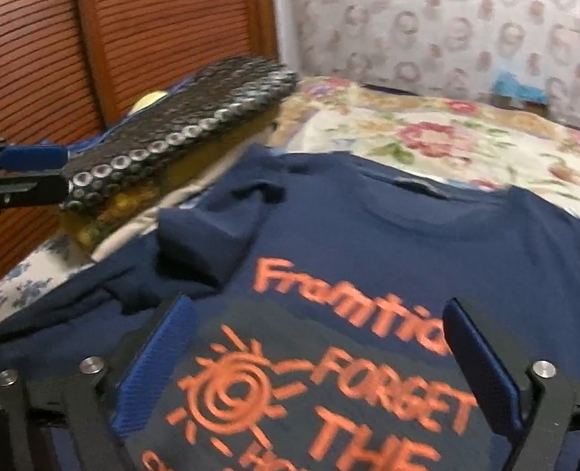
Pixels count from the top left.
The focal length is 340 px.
Question: Estimate the camera's range to the floral bedspread near column 465, row 146. [mm] Roughly is fine. Don't guess: give "null" if it isn't shown.
Answer: 944

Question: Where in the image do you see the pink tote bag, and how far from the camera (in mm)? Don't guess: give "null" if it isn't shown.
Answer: null

